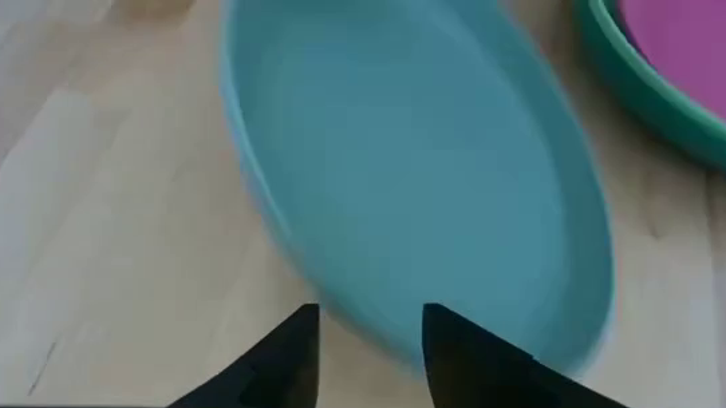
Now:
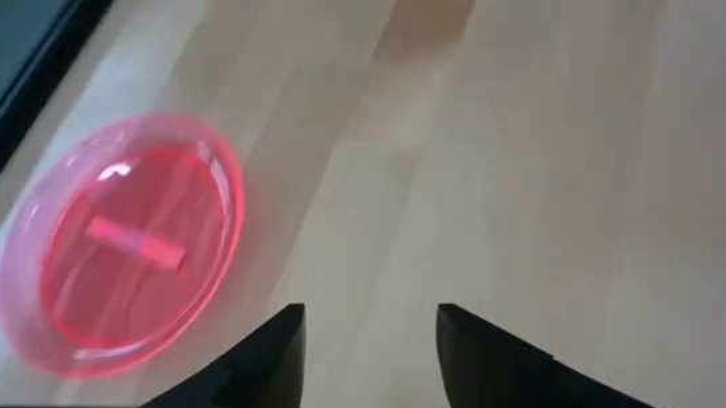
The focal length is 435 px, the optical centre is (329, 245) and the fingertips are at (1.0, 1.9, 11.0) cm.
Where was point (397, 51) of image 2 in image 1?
[126, 16]
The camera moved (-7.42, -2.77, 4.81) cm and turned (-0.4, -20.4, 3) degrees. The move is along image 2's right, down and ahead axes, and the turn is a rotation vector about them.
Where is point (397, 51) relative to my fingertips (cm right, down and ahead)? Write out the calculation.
Same point in image 1: (126, 16)
Lens distortion: small
Corrected for the turn = (126, 16) rotated by (0.4, 20.4, -3) degrees = (283, 40)
Shift in x = 283 - 397 = -114 px
Pixels from centre = 283 - 329 = -46 px
Depth = (focal length * move right - pixels from centre * move ahead) / shift = (435 * (-7.42) - (-46) * 4.81) / (-114) = (-3227.7 - (-221.26)) / (-114) = -3006.44 / (-114) = 26.4 cm
Right of the camera = (x - centre x) * depth / focal length = (397 - 329) * 26.4 / 435 = 4.1 cm
Down from the camera = (y - centre y) * depth / focal length = (51 - 245) * 26.4 / 435 = -11.8 cm
From the fingertips = (right, down, depth) - fingertips = (4.1, -11.8, 26.4) - (1.0, 1.9, 11.0) = (3.1, -13.7, 15.4) cm
Between the fingers? no
